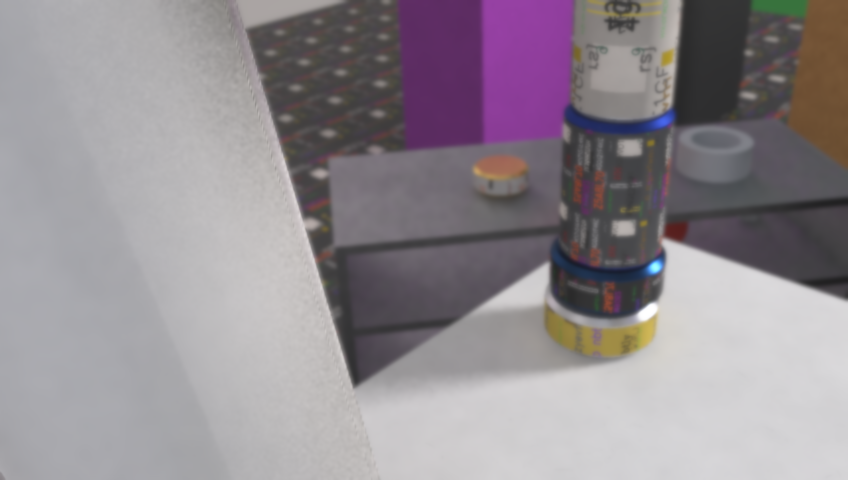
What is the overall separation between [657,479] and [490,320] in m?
0.199

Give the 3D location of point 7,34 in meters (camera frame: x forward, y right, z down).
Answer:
(0.118, -0.057, -0.028)

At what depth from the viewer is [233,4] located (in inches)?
6.19

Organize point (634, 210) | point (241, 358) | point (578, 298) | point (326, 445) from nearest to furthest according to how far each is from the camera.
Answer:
point (241, 358) < point (326, 445) < point (634, 210) < point (578, 298)

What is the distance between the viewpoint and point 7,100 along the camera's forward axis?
121 mm

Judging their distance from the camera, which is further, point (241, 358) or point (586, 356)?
point (586, 356)

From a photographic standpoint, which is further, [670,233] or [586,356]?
[670,233]

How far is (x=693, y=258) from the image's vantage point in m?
0.755

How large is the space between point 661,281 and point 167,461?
51.7cm

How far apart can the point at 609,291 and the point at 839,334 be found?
7.45 inches

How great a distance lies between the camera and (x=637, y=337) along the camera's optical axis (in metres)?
0.627

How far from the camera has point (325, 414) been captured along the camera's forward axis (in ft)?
0.606

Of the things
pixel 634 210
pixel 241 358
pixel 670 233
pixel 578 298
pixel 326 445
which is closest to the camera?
pixel 241 358

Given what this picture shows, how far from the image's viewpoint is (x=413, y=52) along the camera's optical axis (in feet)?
9.604

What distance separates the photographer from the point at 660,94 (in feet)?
1.806

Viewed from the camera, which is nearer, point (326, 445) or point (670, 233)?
point (326, 445)

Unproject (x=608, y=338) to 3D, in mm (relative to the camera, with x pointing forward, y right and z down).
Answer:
(622, 133, 71)

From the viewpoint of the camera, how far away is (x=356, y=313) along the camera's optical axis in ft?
4.269

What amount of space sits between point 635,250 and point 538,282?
146mm

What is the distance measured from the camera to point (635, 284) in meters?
0.608

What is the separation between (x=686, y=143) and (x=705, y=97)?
2083 mm

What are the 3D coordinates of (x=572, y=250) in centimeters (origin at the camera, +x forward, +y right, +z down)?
(61.5, 10.6, 0.7)

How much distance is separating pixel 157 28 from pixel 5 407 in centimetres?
7.2
